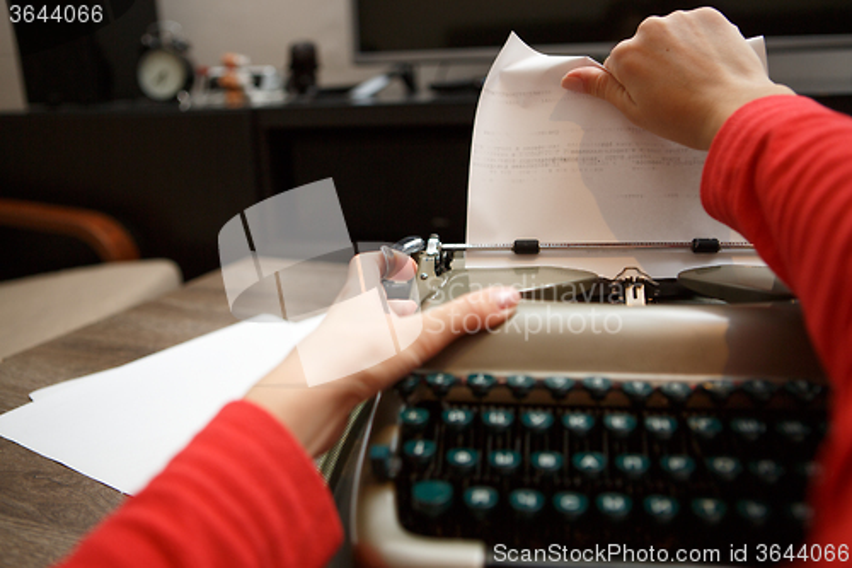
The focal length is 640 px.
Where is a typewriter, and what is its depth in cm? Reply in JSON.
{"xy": [595, 427], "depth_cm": 37.8}
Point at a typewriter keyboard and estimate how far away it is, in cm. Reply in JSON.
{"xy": [605, 459], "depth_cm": 35.2}
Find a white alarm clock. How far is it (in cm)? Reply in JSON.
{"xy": [164, 63], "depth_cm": 122.9}
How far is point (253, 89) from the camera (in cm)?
117.9
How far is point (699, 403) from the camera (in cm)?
37.2
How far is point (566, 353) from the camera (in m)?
0.39
